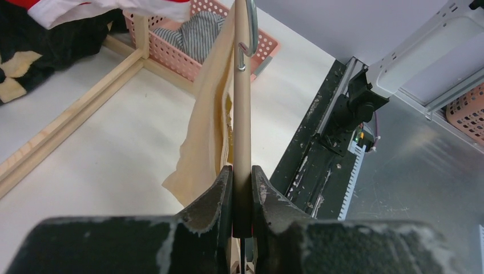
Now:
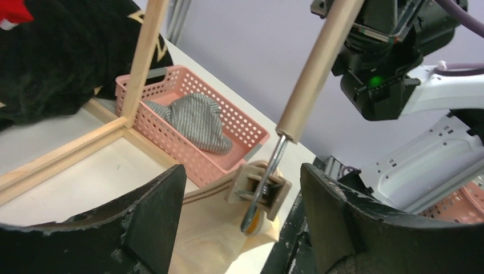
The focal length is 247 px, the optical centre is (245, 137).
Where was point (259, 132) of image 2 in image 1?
[270, 43]
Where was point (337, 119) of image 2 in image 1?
[359, 14]
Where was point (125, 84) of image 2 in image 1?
[132, 15]
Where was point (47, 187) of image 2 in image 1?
[96, 118]
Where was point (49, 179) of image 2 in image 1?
[95, 112]
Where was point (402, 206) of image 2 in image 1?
[426, 101]
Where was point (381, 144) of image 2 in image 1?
[408, 37]
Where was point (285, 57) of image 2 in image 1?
out of view
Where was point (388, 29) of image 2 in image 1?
moved
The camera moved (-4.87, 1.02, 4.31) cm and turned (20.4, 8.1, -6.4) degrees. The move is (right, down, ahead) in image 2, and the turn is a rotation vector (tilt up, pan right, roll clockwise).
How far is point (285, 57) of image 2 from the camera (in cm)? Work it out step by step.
Match in image 1: out of view, so can't triangulate
Depth ≈ 79.9 cm
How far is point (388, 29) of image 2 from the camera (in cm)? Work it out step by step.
Match in image 1: it moved, so can't triangulate
Depth ≈ 17.7 cm
